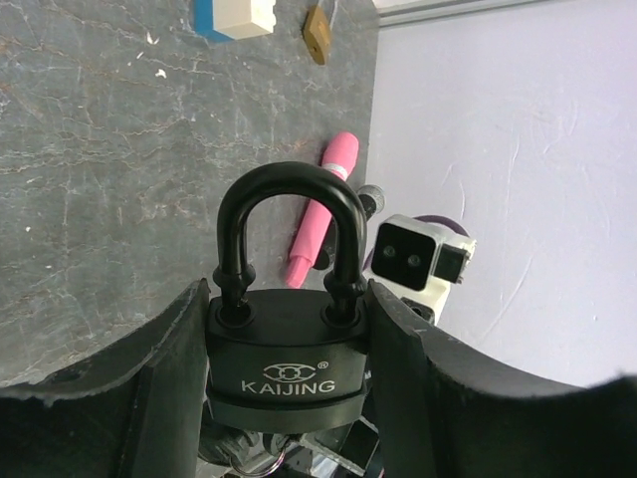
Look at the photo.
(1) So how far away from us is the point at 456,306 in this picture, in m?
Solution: 0.745 metres
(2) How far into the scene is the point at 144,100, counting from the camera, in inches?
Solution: 12.2 inches
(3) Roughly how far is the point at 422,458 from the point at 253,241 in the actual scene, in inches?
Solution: 15.0 inches
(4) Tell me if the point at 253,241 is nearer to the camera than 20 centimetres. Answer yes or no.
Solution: no
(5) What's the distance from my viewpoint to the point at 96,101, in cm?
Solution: 27.3 centimetres
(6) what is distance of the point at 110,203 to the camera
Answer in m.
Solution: 0.288 metres
